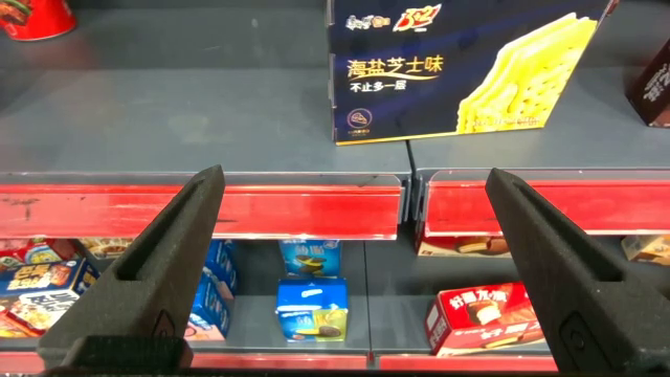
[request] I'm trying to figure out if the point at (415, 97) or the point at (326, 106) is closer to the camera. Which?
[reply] The point at (415, 97)
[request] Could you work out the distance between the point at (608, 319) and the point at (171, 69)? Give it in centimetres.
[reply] 36.1 centimeters
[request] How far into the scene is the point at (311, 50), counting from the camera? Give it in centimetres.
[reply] 34.6 centimeters
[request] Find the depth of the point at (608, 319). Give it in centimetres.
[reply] 6.9 centimeters
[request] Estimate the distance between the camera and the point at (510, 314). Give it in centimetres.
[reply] 46.3 centimeters
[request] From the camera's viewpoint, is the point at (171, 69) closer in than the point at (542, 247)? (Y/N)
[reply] N
